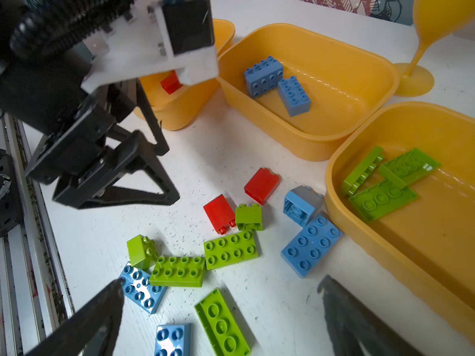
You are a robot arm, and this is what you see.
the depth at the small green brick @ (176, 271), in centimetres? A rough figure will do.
24
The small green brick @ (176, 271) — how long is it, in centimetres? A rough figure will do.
6
